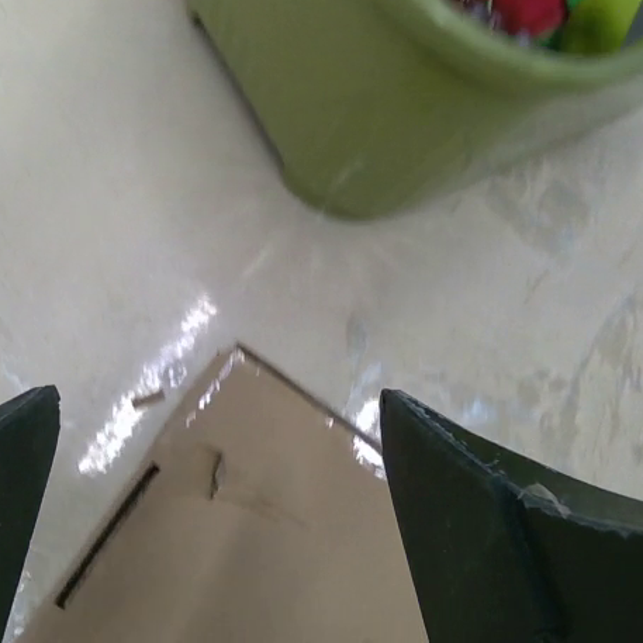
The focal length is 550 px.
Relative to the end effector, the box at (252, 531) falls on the right.
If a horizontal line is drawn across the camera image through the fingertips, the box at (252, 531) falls below it.
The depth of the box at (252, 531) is 222 millimeters.
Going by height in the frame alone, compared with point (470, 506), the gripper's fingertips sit higher.
